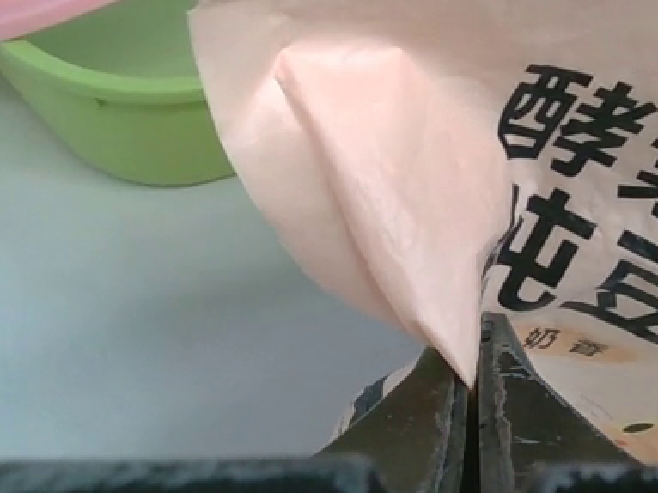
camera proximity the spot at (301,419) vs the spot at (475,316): the spot at (475,316)
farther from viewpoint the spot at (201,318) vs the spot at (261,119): the spot at (201,318)
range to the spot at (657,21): 10 centimetres
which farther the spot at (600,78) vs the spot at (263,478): the spot at (600,78)
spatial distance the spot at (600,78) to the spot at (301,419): 21 centimetres
